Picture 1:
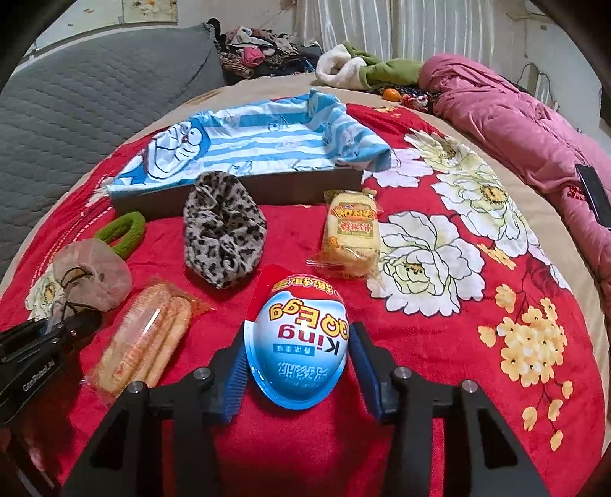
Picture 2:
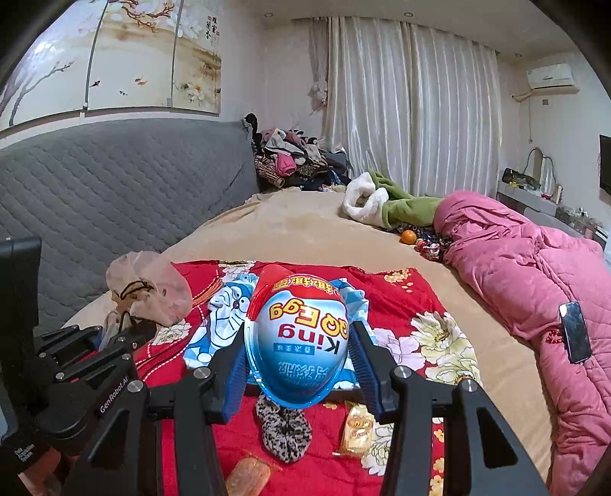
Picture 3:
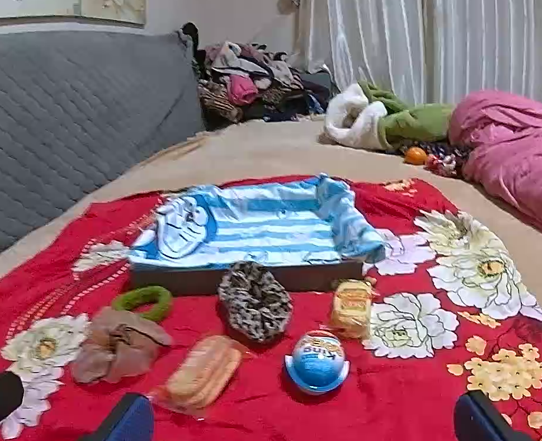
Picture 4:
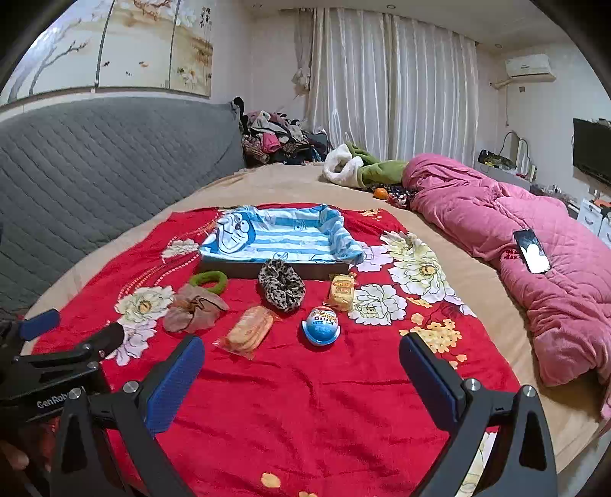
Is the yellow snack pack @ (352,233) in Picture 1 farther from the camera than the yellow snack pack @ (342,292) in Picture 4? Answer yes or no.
no

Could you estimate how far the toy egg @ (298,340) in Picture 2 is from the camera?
8.7 cm

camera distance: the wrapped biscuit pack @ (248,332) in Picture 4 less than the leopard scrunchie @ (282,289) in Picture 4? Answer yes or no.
yes

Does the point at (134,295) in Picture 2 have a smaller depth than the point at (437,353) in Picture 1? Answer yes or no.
no

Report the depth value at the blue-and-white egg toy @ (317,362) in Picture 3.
26.7 cm

